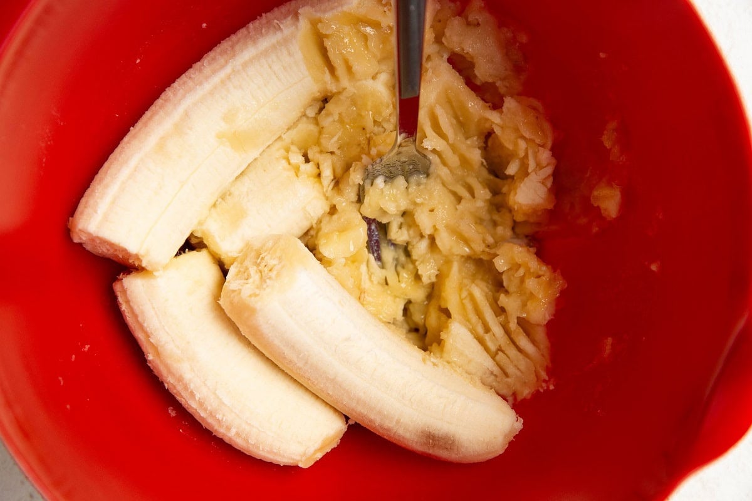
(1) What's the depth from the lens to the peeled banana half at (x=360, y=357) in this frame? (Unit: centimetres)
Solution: I'd say 26.8 cm.
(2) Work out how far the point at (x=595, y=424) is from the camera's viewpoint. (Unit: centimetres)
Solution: Its depth is about 26.9 cm.
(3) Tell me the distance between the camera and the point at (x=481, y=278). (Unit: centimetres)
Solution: Looks like 29.8 cm.
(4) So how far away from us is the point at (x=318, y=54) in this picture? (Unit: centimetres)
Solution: Close to 27.8 cm.
